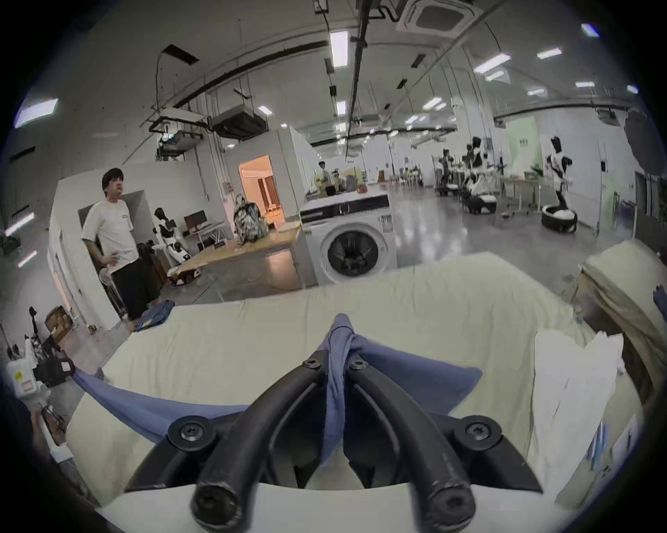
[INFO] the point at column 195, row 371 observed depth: 48 cm
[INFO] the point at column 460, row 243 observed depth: 224 cm
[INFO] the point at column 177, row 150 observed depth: 379 cm
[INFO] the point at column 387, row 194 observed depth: 116 cm
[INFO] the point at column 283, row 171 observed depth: 549 cm
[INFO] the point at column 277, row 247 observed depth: 115 cm
